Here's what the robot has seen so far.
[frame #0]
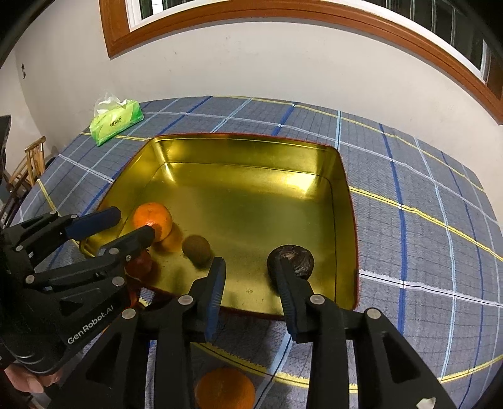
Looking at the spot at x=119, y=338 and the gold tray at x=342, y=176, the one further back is the gold tray at x=342, y=176.
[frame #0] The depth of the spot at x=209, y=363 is 118mm.
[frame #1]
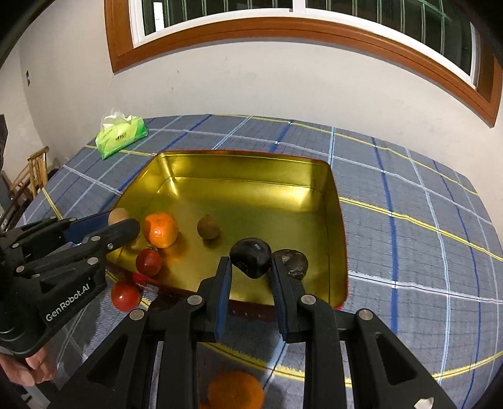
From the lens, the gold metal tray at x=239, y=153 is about 240mm away.
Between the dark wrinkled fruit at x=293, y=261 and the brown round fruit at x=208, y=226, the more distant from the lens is the brown round fruit.
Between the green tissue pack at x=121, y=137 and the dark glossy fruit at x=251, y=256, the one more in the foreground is the dark glossy fruit.
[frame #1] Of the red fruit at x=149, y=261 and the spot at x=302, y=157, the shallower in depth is the red fruit at x=149, y=261.
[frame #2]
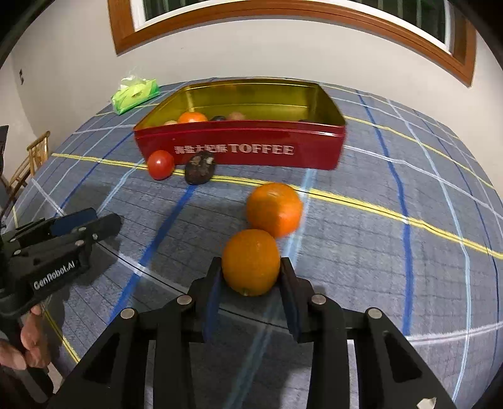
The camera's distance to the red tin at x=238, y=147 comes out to 183mm.
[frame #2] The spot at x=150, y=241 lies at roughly 146mm from the camera.
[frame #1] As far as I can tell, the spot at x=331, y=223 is 192mm from the camera.
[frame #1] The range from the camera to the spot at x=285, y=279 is 93mm.
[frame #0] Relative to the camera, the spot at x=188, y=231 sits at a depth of 192mm.
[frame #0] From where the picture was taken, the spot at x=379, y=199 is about 211mm away.
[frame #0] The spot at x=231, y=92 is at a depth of 525mm.
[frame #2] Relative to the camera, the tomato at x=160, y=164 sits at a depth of 175mm.
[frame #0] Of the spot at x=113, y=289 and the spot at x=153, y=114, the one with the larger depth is the spot at x=153, y=114.
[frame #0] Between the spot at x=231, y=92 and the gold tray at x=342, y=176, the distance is 521mm.
